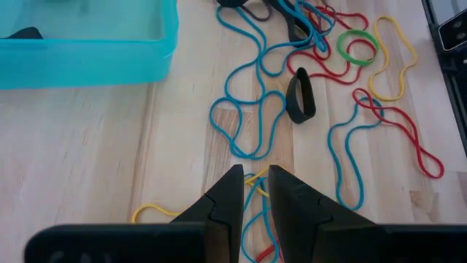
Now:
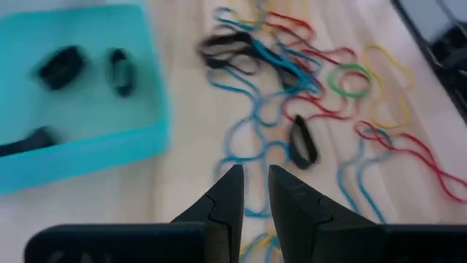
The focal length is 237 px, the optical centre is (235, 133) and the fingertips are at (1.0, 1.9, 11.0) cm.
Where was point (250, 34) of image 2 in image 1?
out of view
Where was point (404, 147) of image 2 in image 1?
[394, 120]
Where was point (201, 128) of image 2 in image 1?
[202, 64]
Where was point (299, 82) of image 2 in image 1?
[308, 38]
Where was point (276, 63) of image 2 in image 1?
[290, 13]
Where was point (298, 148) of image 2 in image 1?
[296, 102]
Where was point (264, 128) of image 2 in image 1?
[265, 77]
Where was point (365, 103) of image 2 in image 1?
[367, 72]
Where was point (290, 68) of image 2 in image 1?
[302, 21]
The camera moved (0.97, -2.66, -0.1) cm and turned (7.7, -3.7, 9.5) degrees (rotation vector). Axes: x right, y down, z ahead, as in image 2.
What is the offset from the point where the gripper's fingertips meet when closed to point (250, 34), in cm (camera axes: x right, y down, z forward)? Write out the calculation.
Match in image 1: out of view, so can't triangulate
Estimated depth ≈ 30.2 cm
Right of the camera = (x − centre x) × depth / focal length = (250 − 235) × 30.2 / 237 = 1.9 cm
Down from the camera = (y − centre y) × depth / focal length = (34 − 133) × 30.2 / 237 = -12.6 cm
Offset = (right, down, depth) − fingertips = (1.9, -12.6, 30.2) − (1.0, 1.9, 11.0) = (0.9, -14.5, 19.2) cm
Between the fingers? no
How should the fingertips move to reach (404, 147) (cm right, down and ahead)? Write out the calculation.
Match in image 1: (394, 120)
Lens distortion: small
With the camera's turn undone = (394, 120) rotated by (-7.7, 3.7, -9.5) degrees = (414, 123)
Disparity in y = 123 − 147 = -24 px
Pixels from centre = 123 − 133 = -10 px
Depth = (focal length × move down − pixels from centre × move ahead) / disparity = (237 × (-2.66) − (-10) × (-0.1)) / (-24) = (-630.42 − 1) / (-24) = -631.42 / (-24) = 26.3 cm
Right of the camera ≈ 19.0 cm
Down from the camera ≈ 1.5 cm
Offset = (right, down, depth) − fingertips = (19.0, 1.5, 26.3) − (1.0, 1.9, 11.0) = (18.0, -0.4, 15.3) cm
Between the fingers? no
